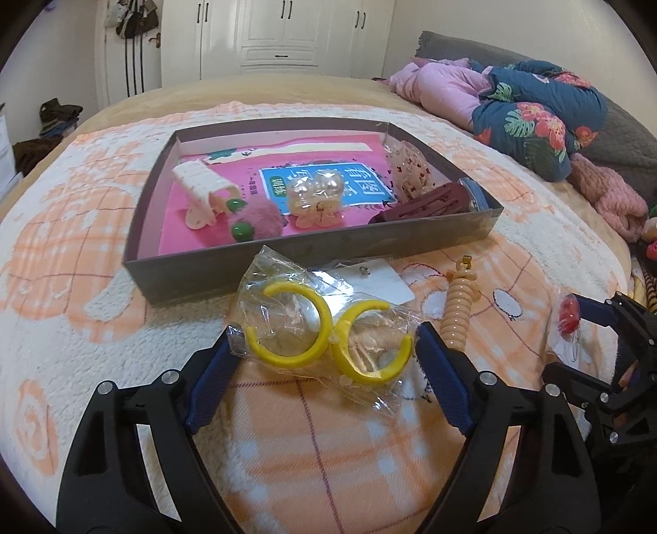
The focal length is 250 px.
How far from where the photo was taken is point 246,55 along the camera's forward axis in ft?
5.622

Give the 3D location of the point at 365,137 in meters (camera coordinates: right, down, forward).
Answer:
(0.054, -0.179, 0.333)

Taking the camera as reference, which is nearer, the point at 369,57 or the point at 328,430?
the point at 328,430

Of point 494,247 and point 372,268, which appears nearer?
point 372,268

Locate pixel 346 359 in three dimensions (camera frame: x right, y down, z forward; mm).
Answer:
(7, 37, 91)

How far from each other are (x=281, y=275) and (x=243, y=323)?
0.026 m

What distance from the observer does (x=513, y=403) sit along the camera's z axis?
2.12 inches

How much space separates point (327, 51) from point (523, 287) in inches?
110.08

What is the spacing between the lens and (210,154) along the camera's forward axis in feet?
0.872

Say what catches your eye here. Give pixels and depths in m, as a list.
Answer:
- card [378, 279]: 0.148 m
- shallow grey cardboard box [312, 259]: 0.143 m
- orange-and-white plaid fleece blanket [288, 431]: 0.090 m

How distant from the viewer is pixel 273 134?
288mm

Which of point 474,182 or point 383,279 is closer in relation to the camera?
point 383,279

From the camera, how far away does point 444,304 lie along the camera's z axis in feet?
0.484

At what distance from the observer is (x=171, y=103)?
1.765ft

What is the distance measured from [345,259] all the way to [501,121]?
0.723 meters

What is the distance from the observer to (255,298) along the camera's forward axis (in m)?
0.099

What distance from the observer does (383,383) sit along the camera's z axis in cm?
9.5

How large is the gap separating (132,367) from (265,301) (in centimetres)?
8.5
